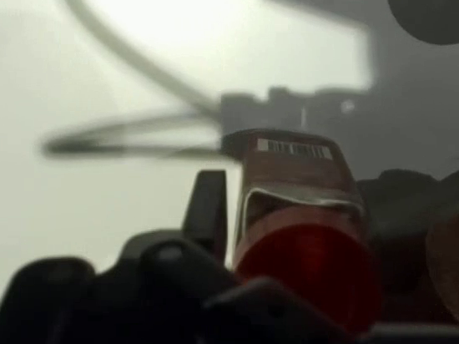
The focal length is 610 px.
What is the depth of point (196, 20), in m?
0.267
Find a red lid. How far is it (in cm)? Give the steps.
Pixel: (302, 247)
Edge pixels: (253, 225), (381, 290)
Size in pixels = sqrt((381 - 253)^2 + (290 - 225)^2) = 144 px
Actual size: about 4.2 cm
Distance from the camera = focal length * actual size / size in pixels = 610 * 4.2 / 144 = 17.8 cm
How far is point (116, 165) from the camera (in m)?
0.281
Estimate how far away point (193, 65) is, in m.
0.271
